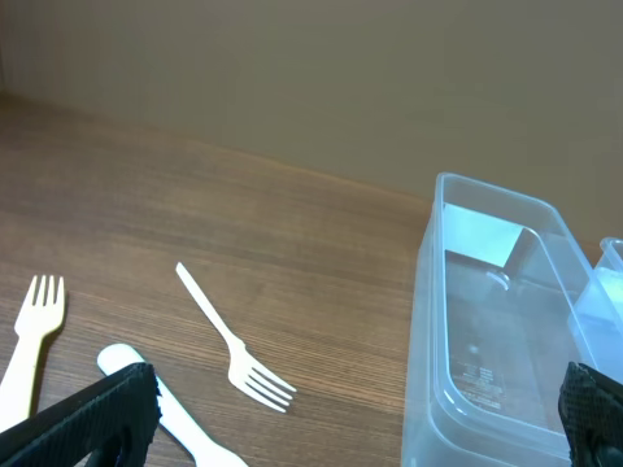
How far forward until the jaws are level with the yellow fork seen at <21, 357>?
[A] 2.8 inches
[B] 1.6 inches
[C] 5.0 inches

C

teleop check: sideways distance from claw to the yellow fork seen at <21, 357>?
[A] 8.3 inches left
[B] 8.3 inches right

A

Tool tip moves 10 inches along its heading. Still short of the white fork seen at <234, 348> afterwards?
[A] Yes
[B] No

B

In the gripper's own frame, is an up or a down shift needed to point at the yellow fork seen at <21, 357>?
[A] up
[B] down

B

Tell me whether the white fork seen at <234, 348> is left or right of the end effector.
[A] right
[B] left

B

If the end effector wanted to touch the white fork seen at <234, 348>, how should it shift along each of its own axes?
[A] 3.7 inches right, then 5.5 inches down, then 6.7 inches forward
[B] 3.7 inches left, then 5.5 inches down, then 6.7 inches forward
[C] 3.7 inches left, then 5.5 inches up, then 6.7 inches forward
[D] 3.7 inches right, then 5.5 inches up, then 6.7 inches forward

B

